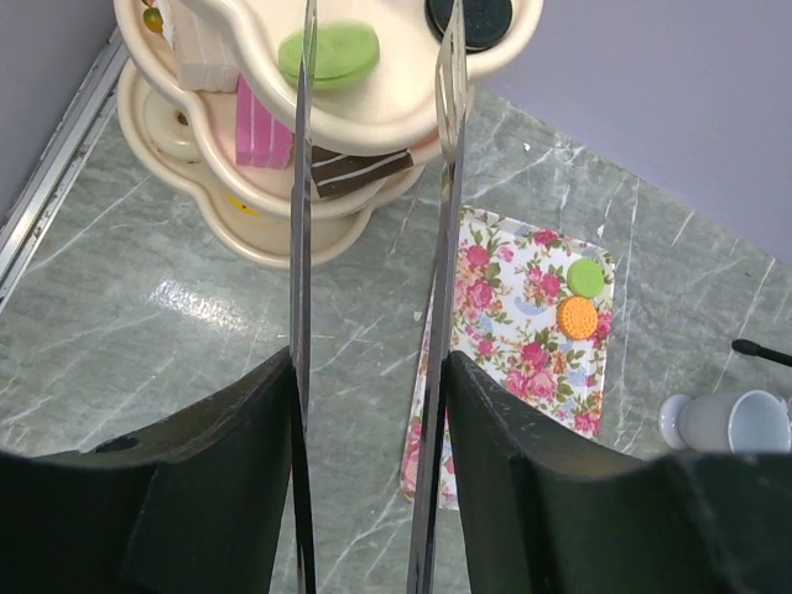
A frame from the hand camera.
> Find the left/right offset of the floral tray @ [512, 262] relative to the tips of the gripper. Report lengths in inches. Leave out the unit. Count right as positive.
5.1
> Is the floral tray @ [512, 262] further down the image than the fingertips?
no
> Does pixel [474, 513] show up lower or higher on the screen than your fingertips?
lower
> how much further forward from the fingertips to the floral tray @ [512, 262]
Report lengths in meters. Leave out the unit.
0.283
